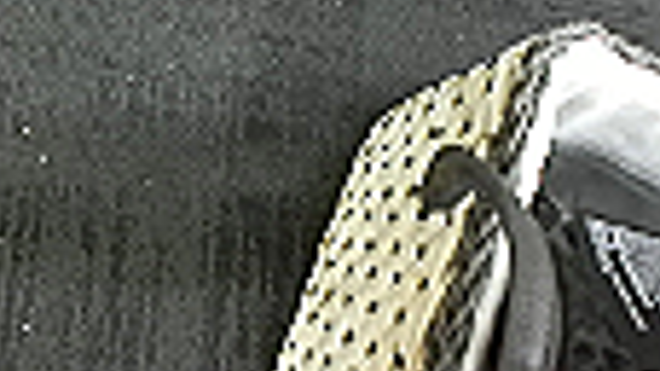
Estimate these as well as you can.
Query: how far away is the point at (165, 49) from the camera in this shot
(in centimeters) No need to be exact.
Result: 33
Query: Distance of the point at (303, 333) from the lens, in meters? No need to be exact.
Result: 0.30
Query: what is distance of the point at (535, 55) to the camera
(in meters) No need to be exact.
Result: 0.21
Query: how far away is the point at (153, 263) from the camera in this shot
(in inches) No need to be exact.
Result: 12
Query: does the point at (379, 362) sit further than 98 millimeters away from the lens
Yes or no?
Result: Yes.
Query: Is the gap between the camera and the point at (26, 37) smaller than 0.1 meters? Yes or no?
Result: No.
